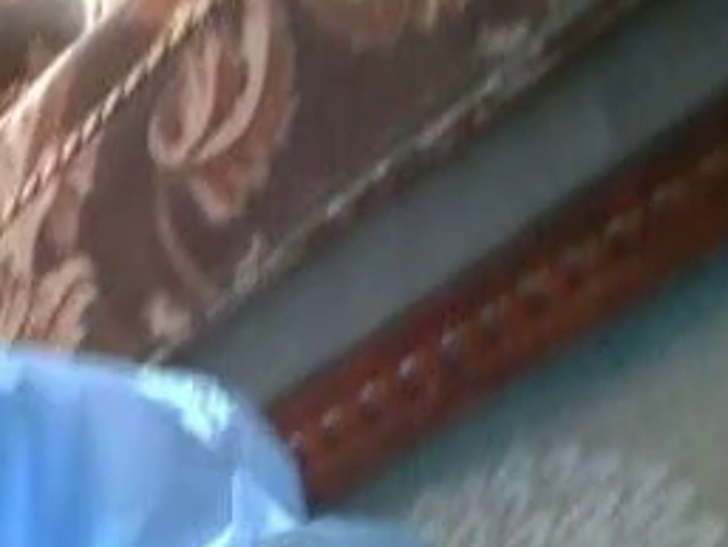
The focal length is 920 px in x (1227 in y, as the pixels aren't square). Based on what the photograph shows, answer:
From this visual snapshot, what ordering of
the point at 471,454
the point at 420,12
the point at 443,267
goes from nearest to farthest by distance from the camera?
the point at 420,12 < the point at 443,267 < the point at 471,454

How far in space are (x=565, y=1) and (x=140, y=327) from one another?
0.382m

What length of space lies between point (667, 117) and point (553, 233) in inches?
4.38

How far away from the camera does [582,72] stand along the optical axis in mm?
810

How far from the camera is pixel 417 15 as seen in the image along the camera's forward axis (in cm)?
71.7

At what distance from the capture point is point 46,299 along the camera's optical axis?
0.770m

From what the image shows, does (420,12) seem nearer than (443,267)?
Yes

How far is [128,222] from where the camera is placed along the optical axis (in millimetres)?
756

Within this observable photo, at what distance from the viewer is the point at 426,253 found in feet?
2.778

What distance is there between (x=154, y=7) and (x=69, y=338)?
225mm

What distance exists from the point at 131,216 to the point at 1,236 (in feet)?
0.407

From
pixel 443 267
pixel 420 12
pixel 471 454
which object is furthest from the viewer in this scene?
pixel 471 454

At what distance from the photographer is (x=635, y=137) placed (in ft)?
2.706

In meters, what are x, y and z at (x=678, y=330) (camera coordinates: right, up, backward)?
(0.285, -0.041, -0.931)

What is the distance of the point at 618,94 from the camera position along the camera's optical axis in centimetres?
81.6

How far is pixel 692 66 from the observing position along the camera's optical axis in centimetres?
81.2

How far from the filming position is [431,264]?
2.787ft

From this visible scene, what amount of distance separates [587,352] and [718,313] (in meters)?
0.126

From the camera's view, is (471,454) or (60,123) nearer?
(60,123)

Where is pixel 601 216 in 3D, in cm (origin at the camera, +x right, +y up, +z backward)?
(19.3, 3.5, -83.0)

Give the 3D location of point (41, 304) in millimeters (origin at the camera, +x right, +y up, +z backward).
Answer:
(-281, -20, -770)

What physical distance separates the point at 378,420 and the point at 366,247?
12.1 centimetres
